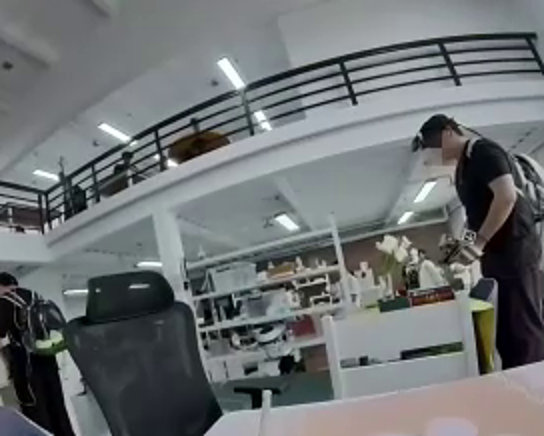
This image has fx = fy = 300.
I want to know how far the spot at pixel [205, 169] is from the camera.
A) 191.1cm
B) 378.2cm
B
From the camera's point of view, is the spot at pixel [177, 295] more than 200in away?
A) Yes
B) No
B
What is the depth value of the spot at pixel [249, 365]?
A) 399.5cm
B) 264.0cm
A
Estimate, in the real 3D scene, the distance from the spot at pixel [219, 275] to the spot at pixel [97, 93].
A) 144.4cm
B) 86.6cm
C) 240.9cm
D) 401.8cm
D
